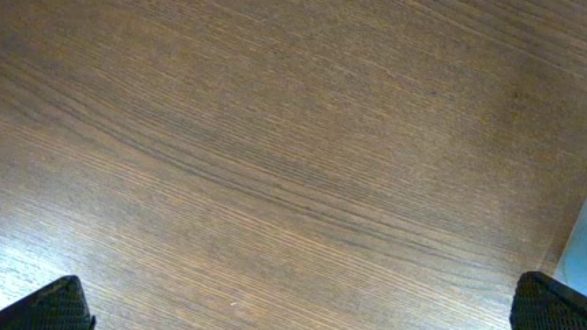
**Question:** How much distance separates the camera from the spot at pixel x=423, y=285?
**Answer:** 322 millimetres

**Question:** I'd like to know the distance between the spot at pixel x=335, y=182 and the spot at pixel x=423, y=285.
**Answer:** 99 millimetres

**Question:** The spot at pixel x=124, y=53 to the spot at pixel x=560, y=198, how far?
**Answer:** 326 millimetres

